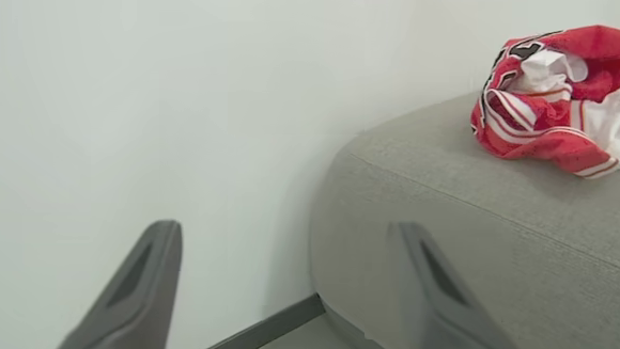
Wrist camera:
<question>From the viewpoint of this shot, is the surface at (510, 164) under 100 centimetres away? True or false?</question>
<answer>true</answer>
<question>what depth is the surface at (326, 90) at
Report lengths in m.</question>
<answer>0.667</answer>
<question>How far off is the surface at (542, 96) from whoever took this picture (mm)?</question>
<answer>509</answer>
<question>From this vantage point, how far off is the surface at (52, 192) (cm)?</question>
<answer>50.2</answer>
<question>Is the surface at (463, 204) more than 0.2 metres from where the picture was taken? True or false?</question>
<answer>true</answer>
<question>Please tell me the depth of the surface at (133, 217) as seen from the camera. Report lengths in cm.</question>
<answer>56.4</answer>
